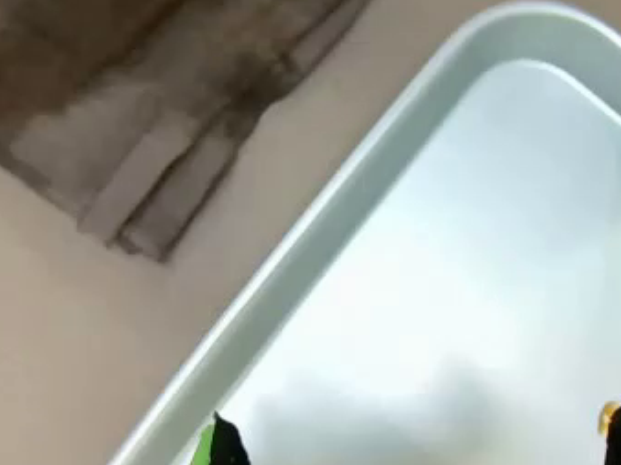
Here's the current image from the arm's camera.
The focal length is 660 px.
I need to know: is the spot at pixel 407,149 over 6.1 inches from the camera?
Yes.
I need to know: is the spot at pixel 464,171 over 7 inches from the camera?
Yes.
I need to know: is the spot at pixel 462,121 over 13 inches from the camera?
No.
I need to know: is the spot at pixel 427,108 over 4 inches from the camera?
Yes.
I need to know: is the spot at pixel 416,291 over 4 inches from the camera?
Yes.
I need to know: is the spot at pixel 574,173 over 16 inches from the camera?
No.
